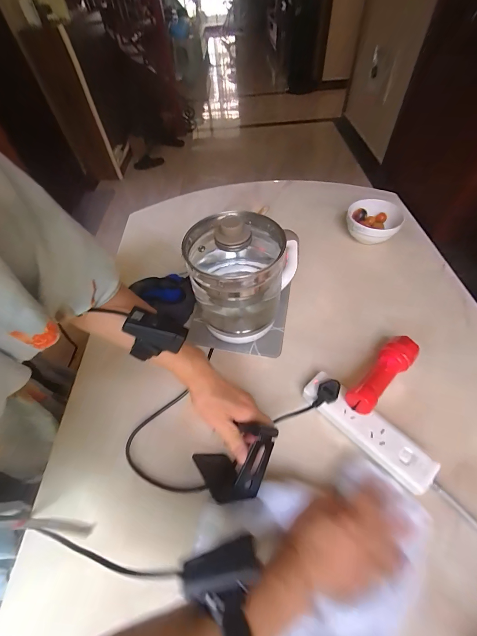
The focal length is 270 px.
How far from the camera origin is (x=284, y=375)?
0.489 m

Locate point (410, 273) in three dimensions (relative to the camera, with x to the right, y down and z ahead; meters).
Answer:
(0.395, -0.103, 0.633)

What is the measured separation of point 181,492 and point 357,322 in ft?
1.440

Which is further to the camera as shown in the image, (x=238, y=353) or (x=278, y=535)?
(x=238, y=353)

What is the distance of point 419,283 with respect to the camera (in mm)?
610

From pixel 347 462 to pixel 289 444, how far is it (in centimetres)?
9.2

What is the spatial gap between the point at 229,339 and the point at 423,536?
38.4 cm

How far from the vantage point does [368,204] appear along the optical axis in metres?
0.703

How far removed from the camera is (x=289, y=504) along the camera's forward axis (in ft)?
1.145

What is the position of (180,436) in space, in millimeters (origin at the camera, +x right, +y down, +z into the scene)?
(-95, 194, 451)

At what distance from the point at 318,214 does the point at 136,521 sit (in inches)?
31.34

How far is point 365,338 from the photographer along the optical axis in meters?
0.536

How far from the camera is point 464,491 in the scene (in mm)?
386

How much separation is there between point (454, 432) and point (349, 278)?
1.183 ft

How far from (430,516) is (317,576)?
0.179m

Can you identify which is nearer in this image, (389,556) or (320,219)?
(389,556)

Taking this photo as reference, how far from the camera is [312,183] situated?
35.71 inches

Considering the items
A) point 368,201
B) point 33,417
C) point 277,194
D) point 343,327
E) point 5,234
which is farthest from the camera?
point 277,194

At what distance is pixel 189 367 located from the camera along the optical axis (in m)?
0.366

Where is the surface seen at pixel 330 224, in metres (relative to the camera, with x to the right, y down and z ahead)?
(0.258, -0.262, 0.769)

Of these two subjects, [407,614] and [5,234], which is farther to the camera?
[407,614]

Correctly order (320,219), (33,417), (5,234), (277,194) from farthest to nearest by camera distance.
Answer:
(277,194)
(320,219)
(33,417)
(5,234)

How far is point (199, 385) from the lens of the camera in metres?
0.364
